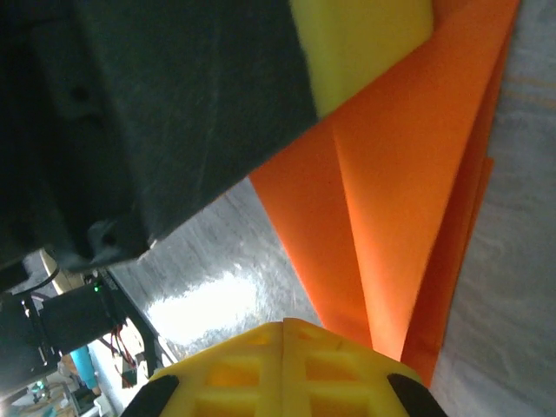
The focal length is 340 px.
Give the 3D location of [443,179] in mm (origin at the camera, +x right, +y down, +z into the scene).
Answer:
(38, -7, 77)

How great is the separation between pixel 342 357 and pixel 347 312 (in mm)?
45

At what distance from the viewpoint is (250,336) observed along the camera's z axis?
0.265ft

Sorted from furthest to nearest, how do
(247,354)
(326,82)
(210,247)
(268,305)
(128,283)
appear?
(128,283) → (210,247) → (268,305) → (247,354) → (326,82)

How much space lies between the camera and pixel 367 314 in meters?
0.108

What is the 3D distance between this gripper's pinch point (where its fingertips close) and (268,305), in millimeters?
58

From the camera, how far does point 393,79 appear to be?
0.260 ft

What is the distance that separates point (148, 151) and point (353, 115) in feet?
0.188

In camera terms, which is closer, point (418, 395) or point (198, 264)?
point (418, 395)

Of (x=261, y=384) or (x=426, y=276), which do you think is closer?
(x=261, y=384)

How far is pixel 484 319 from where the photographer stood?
0.081 meters

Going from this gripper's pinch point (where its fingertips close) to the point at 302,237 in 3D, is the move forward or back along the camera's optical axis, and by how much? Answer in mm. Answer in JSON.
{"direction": "forward", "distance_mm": 27}

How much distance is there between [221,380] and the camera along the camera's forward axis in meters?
0.072

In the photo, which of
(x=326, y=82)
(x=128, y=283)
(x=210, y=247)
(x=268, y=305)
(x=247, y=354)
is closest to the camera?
(x=326, y=82)

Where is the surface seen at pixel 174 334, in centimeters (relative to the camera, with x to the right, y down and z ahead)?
(-8.3, 9.9, 26.7)

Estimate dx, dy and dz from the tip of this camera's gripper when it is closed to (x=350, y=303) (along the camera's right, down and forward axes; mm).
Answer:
(23, -4, 19)

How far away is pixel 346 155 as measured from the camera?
96 mm

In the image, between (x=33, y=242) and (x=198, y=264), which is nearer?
(x=33, y=242)

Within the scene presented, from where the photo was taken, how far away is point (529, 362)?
0.076 metres

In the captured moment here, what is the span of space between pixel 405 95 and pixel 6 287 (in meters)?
0.093

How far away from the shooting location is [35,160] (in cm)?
5.7

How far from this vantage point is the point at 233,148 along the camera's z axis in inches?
2.05

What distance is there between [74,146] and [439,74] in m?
0.075

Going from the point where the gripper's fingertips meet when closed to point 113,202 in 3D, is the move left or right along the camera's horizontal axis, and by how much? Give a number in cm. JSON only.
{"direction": "left", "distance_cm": 3.3}

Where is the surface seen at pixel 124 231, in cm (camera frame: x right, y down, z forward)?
(-2.8, 0.4, 6.1)

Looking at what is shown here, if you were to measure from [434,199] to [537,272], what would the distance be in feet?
0.082

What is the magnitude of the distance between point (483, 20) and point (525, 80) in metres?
0.014
